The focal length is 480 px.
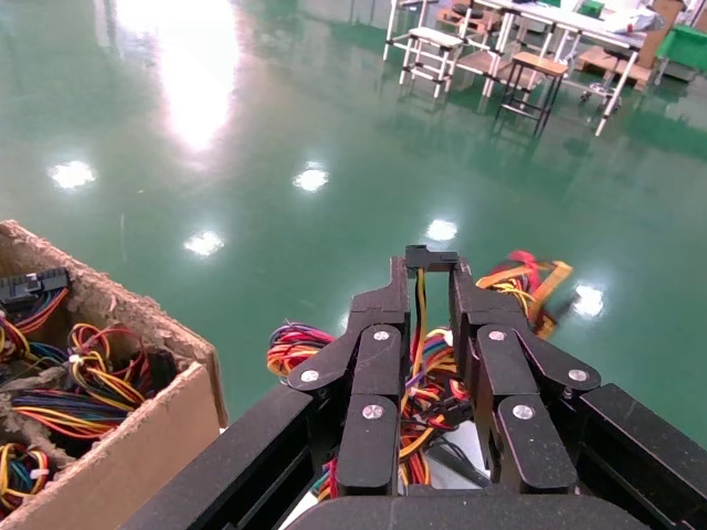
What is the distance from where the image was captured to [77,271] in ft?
1.41

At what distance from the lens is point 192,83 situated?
130.00 inches

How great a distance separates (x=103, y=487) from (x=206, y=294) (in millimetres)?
1546

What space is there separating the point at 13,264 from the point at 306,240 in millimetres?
1715

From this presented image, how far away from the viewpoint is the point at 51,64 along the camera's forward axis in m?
3.18

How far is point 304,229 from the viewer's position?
223.8 centimetres

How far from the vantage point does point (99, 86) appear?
3057mm

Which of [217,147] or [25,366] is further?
[217,147]

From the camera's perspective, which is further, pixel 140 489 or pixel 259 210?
pixel 259 210

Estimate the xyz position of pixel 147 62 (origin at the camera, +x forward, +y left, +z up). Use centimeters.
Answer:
(347.2, 141.8, 140.6)

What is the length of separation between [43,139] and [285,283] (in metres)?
1.52

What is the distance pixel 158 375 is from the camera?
1.302 ft

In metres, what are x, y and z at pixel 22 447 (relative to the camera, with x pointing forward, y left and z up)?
(0.316, 0.205, -0.114)

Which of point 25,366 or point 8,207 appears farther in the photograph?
point 8,207

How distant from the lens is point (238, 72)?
3583 millimetres

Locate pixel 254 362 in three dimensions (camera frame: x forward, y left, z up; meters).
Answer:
(1.622, 0.322, -0.323)

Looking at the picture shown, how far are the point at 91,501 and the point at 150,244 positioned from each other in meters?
1.81

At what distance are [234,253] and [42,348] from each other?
1.64m

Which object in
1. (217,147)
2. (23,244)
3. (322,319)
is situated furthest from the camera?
(217,147)

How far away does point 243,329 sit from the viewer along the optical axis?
1725 mm

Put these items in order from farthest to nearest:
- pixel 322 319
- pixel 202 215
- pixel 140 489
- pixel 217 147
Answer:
1. pixel 217 147
2. pixel 202 215
3. pixel 322 319
4. pixel 140 489

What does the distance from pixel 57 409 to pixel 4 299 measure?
0.12 metres

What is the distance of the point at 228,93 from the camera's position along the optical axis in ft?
10.68
